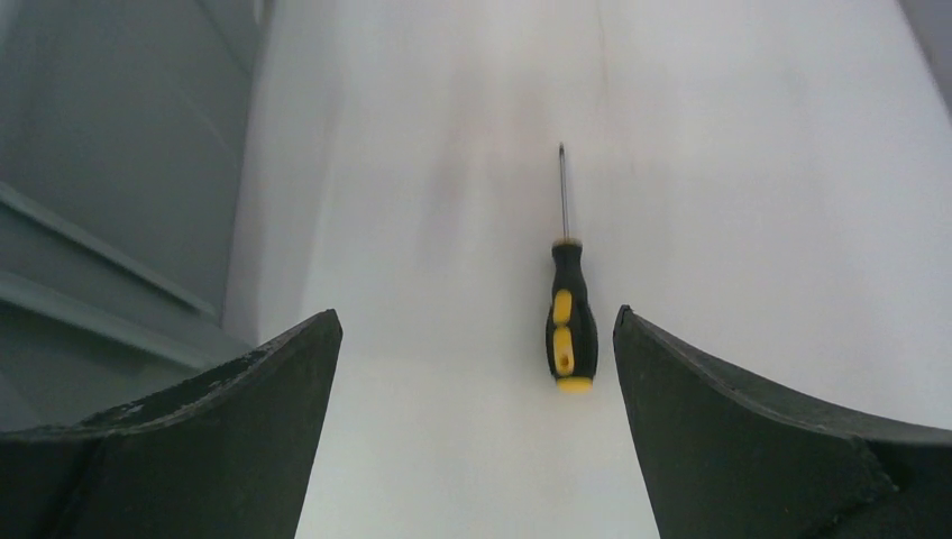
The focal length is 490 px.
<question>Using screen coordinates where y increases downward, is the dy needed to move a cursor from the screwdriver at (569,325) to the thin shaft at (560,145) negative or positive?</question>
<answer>Negative</answer>
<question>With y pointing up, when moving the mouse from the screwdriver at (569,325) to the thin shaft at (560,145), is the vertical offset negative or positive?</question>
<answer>Positive</answer>
